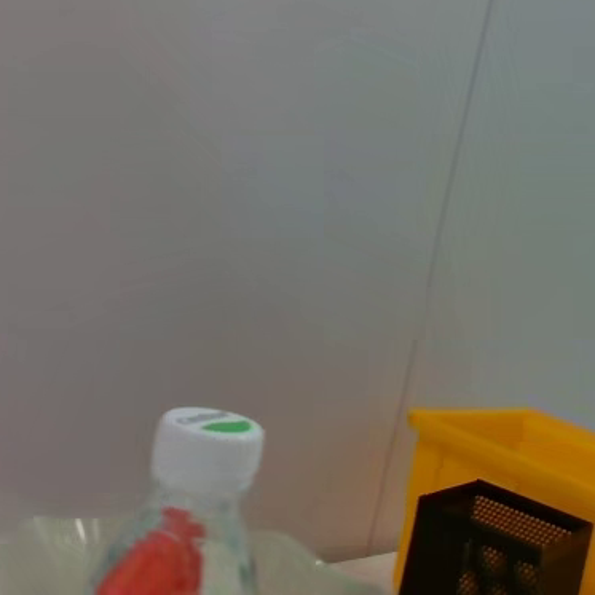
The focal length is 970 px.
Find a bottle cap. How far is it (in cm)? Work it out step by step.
Pixel: (208, 450)
Endpoints: (156, 443), (259, 460)
Size in the image = sqrt((259 - 156)**2 + (460 - 443)**2) = 104 px
Real size ~ 3.1 cm
Distance = focal length * real size / size in the image = 970 * 3.1 / 104 = 28.9 cm
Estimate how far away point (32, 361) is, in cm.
49.1
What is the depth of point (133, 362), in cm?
53.5
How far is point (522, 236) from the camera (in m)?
0.799
